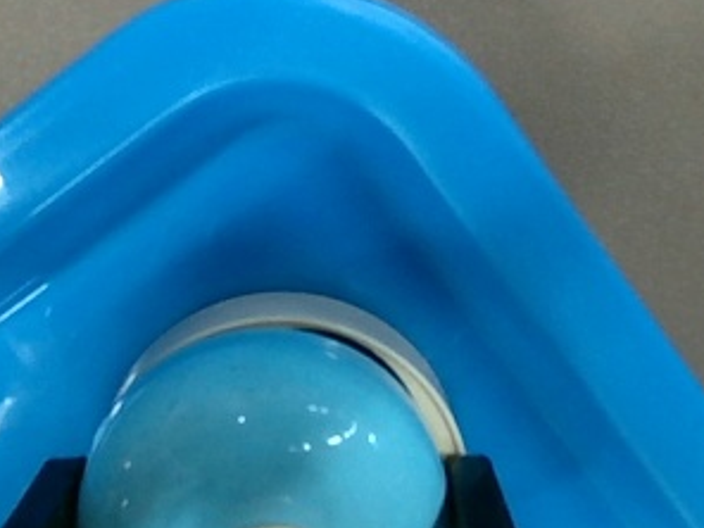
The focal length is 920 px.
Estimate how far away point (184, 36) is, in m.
0.119
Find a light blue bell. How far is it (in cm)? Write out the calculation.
Location: (250, 503)
Endpoints: (79, 523), (443, 523)
Size in pixels = 443 - 79 = 364 px
Actual size ≈ 5.1 cm
Depth = focal length · actual size / size in pixels = 920 · 5.1 / 364 = 12.9 cm
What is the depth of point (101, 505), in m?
0.127
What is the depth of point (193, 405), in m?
0.126
